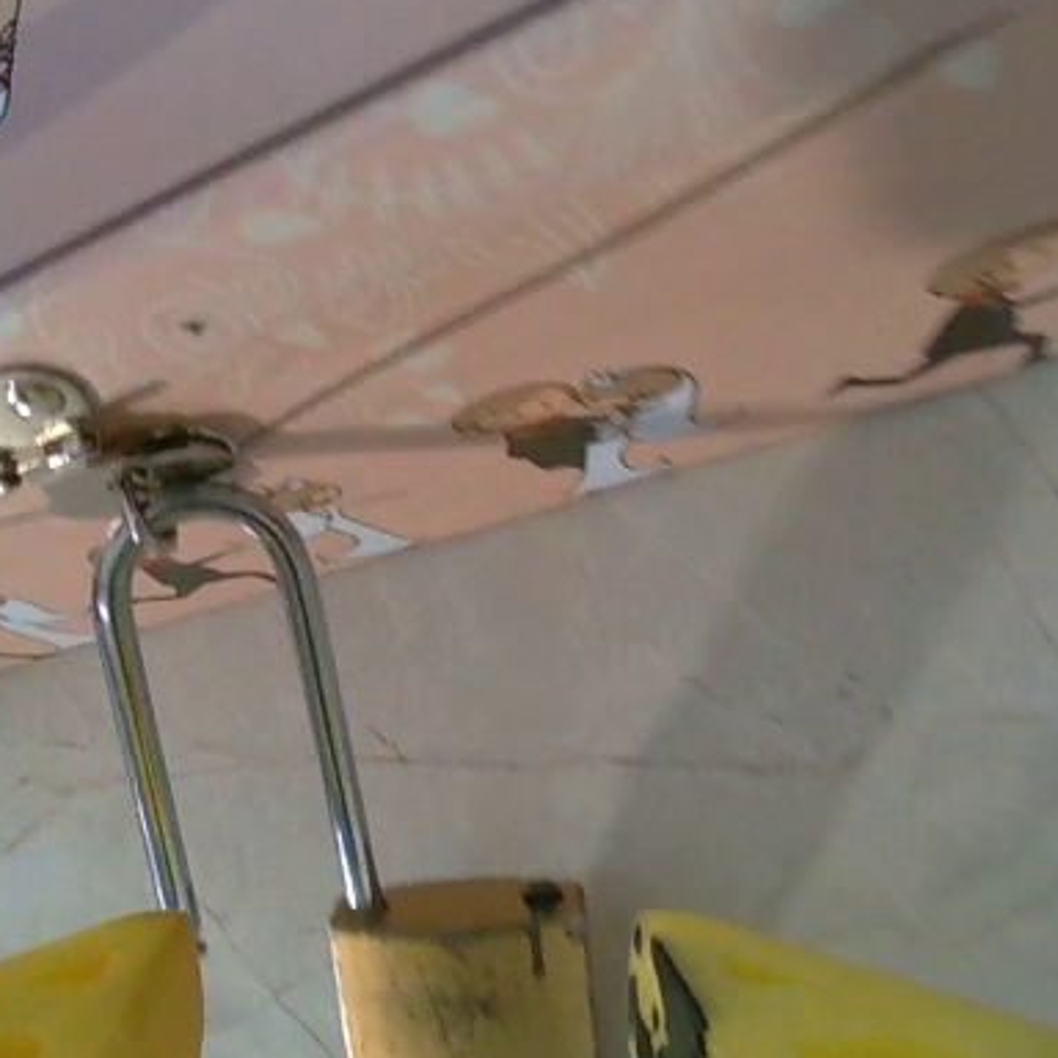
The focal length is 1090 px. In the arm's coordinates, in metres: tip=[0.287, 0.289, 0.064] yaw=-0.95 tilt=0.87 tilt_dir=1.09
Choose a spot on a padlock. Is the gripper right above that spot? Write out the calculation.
Padlock: pixel (464, 998)
Where the gripper would land: (555, 946)
Error right in the image ≈ -0.011 m
Error up in the image ≈ -0.005 m
Image right, in the arm's axes = (cos(yaw), sin(yaw)) = (cos(-0.95), sin(-0.95)) = (0.582, -0.813)
Image up, in the arm's axes = (-sin(yaw), cos(yaw)) = (0.813, 0.582)
Move = error right · image right + error up · image up = -0.011 · (0.582, -0.813) + (-0.005) · (0.813, 0.582) = (-0.010, 0.006) m
Target = tip + move = (0.287, 0.289) + (-0.010, 0.006) = (0.277, 0.295) m
Length of the move = √((-0.010)² + 0.006²) = 0.012 m
Lined up (within 0.02 m)? 0.012 < 0.02, so yes
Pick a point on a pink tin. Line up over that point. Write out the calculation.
Pink tin: pixel (354, 61)
Where the gripper would land: (555, 946)
Error right in the image ≈ 0.016 m (measured in the arm's xy plane; from this camera angle, the point appears left of the landing spot)
Error up in the image ≈ 0.060 m
Image right, in the arm's axes = (cos(yaw), sin(yaw)) = (cos(-0.95), sin(-0.95)) = (0.582, -0.813)
Image up, in the arm's axes = (-sin(yaw), cos(yaw)) = (0.813, 0.582)
Move = error right · image right + error up · image up = 0.016 · (0.582, -0.813) + 0.060 · (0.813, 0.582) = (0.058, 0.022) m
Target = tip + move = (0.287, 0.289) + (0.058, 0.022) = (0.345, 0.311) m
Length of the move = √(0.058² + 0.022²) = 0.062 m
Lined up before moving (within 0.02 m)? 0.062 ≥ 0.02, so no
